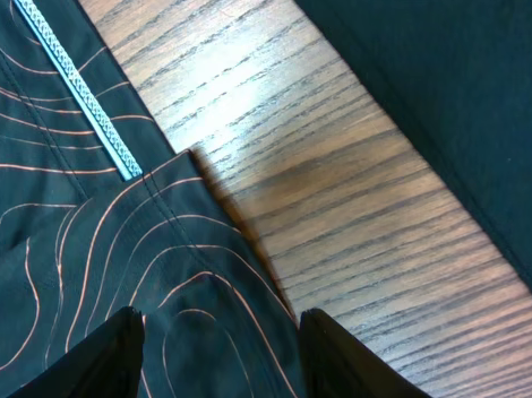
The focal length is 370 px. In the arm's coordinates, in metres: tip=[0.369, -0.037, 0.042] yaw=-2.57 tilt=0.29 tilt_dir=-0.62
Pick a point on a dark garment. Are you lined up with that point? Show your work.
Dark garment: pixel (465, 59)
Where the gripper would land: (233, 264)
Error right in the image ~ 0.077 m
Error up in the image ~ 0.073 m
Image right, in the arm's axes = (cos(yaw), sin(yaw)) = (cos(-2.57), sin(-2.57)) = (-0.841, -0.541)
Image up, in the arm's axes = (-sin(yaw), cos(yaw)) = (0.541, -0.841)
Move = error right * image right + error up * image up = 0.077 * (-0.841, -0.541) + 0.073 * (0.541, -0.841) = (-0.025, -0.103) m
Goal = tip + move = (0.369, -0.037) + (-0.025, -0.103) = (0.344, -0.140) m
Distance to move = sqrt((-0.025)**2 + (-0.103)**2) = 0.106 m
Lined up (within 0.02 m)? 0.106 >= 0.02, so no
